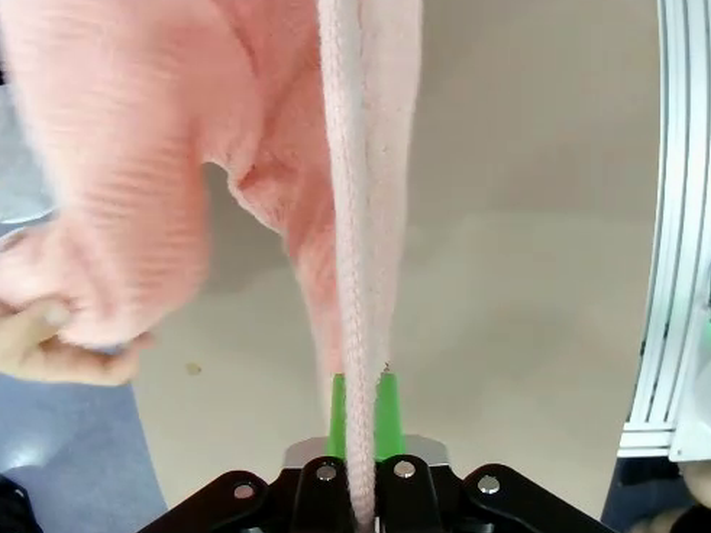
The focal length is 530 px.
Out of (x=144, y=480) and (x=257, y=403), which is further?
(x=144, y=480)

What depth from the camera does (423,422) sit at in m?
0.55

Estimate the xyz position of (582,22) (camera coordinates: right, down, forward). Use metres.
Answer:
(0.204, -0.220, 0.407)

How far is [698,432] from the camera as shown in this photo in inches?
24.19

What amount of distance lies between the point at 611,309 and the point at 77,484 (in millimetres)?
2359

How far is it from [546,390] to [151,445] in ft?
1.67

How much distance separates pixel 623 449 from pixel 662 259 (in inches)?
11.36

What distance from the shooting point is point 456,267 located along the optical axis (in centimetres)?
49.7

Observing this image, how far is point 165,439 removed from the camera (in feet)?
2.10

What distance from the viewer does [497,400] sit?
0.53 m

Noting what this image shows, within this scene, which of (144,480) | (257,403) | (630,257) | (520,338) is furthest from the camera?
(144,480)

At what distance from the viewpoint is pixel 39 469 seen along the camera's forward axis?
2060 mm

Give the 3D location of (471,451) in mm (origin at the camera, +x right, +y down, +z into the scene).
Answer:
(129, 207, 553)

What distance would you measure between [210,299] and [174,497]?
0.33m

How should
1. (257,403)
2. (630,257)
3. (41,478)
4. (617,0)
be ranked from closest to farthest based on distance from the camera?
(617,0) → (630,257) → (257,403) → (41,478)

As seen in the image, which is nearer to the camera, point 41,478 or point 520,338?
point 520,338

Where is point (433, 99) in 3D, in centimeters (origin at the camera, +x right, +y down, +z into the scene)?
(7.0, -15.2, 45.6)

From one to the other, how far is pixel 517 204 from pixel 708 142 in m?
0.30

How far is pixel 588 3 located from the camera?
1.315 feet

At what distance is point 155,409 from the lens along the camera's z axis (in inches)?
24.69

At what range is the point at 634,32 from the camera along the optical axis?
399 mm

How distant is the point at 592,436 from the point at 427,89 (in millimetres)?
406

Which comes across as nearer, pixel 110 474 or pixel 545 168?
pixel 545 168
